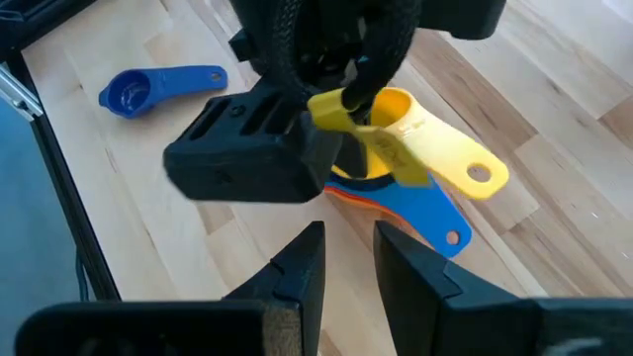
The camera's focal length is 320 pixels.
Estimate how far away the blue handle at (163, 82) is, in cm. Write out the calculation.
Actual size ≈ 12.9 cm
Endpoints: (100, 104), (215, 66)
Apparent size = √((215 − 100)² + (104 − 66)²) = 121 px
Depth = focal length × actual size ÷ apparent size = 320 × 12.9 ÷ 121 = 34.1 cm
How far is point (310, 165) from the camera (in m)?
0.10
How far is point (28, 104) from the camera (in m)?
0.37
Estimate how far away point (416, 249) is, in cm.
8.1
